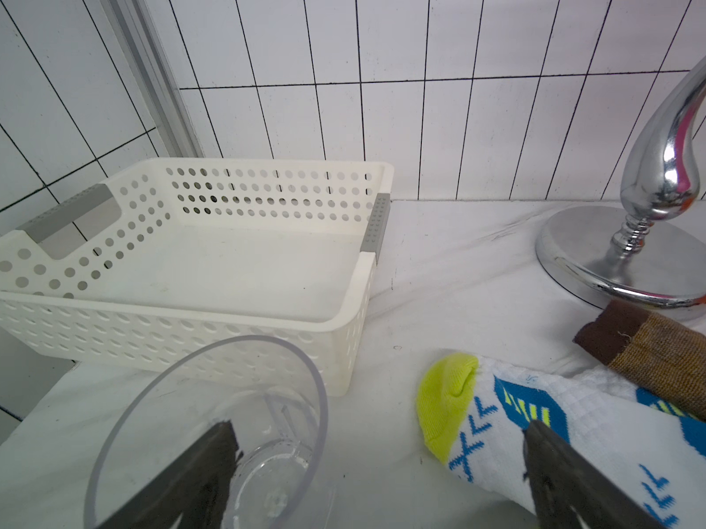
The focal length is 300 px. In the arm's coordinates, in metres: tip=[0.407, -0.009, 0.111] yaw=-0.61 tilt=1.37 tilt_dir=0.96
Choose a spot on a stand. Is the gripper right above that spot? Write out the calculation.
Stand: at (659, 184)
Where the gripper would land: (374, 523)
Error right in the image: about 0.231 m
Error up in the image: about 0.177 m
Image right, in the arm's axes = (cos(yaw), sin(yaw)) = (cos(-0.61), sin(-0.61)) = (0.820, -0.573)
Image up, in the arm's axes = (-sin(yaw), cos(yaw)) = (0.573, 0.820)
Move = error right * image right + error up * image up = 0.231 * (0.820, -0.573) + 0.177 * (0.573, 0.820) = (0.291, 0.013) m
New position = tip + move = (0.407, -0.009) + (0.291, 0.013) = (0.698, 0.004) m
Distance to move = sqrt(0.291^2 + 0.013^2) = 0.291 m
Lined up (within 0.02 m)? 0.291 >= 0.02, so no
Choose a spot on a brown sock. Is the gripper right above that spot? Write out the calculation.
Brown sock: at (685, 371)
Where the gripper would land: (374, 523)
Error right in the image: about 0.185 m
Error up in the image: about 0.056 m
Image right, in the arm's axes = (cos(yaw), sin(yaw)) = (cos(-0.61), sin(-0.61)) = (0.820, -0.573)
Image up, in the arm's axes = (-sin(yaw), cos(yaw)) = (0.573, 0.820)
Move = error right * image right + error up * image up = 0.185 * (0.820, -0.573) + 0.056 * (0.573, 0.820) = (0.184, -0.060) m
New position = tip + move = (0.407, -0.009) + (0.184, -0.060) = (0.591, -0.069) m
Distance to move = sqrt(0.184^2 + (-0.060)^2) = 0.194 m
Lined up (within 0.02 m)? 0.194 >= 0.02, so no
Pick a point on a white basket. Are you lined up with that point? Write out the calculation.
White basket: at (160, 338)
Where the gripper would land: (374, 523)
Error right in the image: about -0.132 m
Error up in the image: about 0.076 m
Image right, in the arm's axes = (cos(yaw), sin(yaw)) = (cos(-0.61), sin(-0.61)) = (0.820, -0.573)
Image up, in the arm's axes = (-sin(yaw), cos(yaw)) = (0.573, 0.820)
Move = error right * image right + error up * image up = -0.132 * (0.820, -0.573) + 0.076 * (0.573, 0.820) = (-0.065, 0.138) m
New position = tip + move = (0.407, -0.009) + (-0.065, 0.138) = (0.342, 0.129) m
Distance to move = sqrt((-0.065)^2 + 0.138^2) = 0.153 m
Lined up (within 0.02 m)? 0.153 >= 0.02, so no
